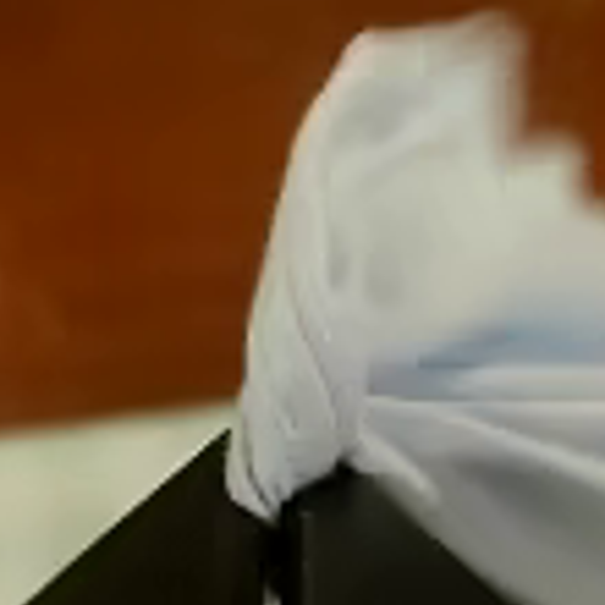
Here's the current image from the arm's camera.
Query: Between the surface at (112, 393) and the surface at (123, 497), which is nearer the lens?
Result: The surface at (123, 497)
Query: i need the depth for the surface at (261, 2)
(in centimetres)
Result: ~142.5 cm
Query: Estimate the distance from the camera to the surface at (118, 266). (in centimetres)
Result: ~111.0 cm
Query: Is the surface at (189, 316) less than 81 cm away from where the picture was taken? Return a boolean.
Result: False
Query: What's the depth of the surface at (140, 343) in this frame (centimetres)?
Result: ~104.2 cm
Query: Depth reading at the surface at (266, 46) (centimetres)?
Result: ~136.4 cm
